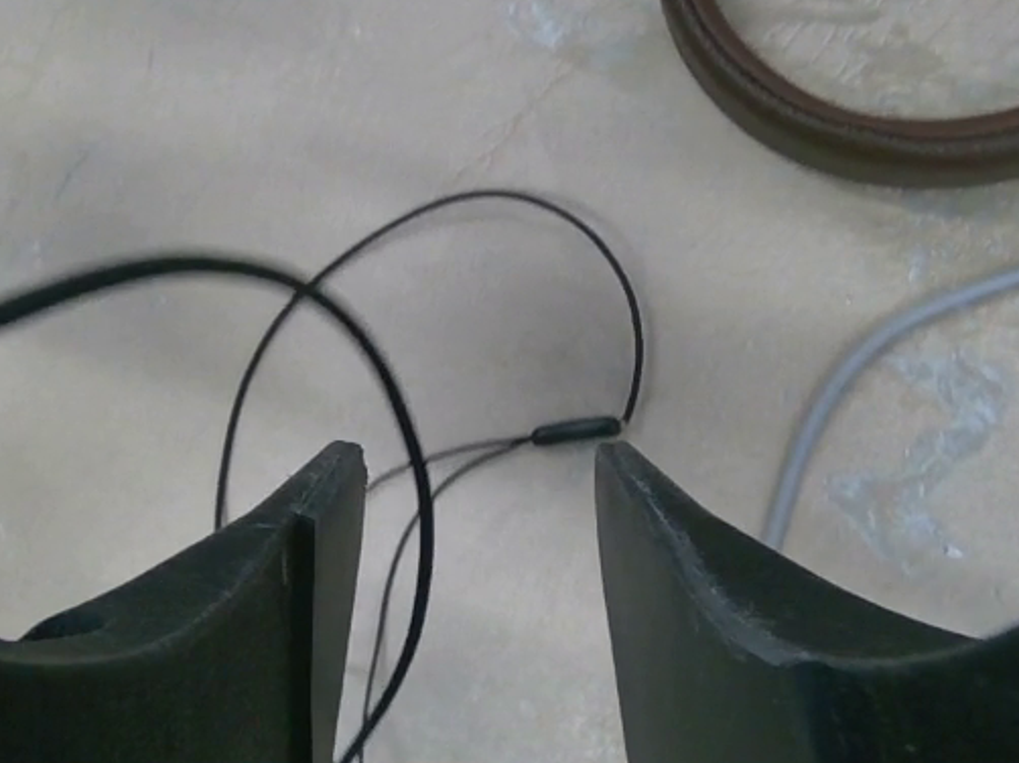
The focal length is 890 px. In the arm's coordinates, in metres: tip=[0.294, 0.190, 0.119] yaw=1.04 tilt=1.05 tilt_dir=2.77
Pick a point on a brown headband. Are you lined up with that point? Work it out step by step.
Brown headband: at (910, 132)
Where the gripper would land, going straight down: (584, 469)
Gap right in the image ≈ 0.085 m
Gap up in the image ≈ 0.080 m
Image right, in the arm's axes = (cos(yaw), sin(yaw)) = (cos(1.04), sin(1.04)) = (0.506, 0.862)
Image up, in the arm's axes = (-sin(yaw), cos(yaw)) = (-0.862, 0.506)
Move = gap right × image right + gap up × image up = 0.085 × (0.506, 0.862) + 0.080 × (-0.862, 0.506) = (-0.026, 0.114) m
Target = tip + move = (0.294, 0.190) + (-0.026, 0.114) = (0.268, 0.304) m
Length of the move = √((-0.026)² + 0.114²) = 0.117 m
Lined up (within 0.02 m)? 0.117 ≥ 0.02, so no
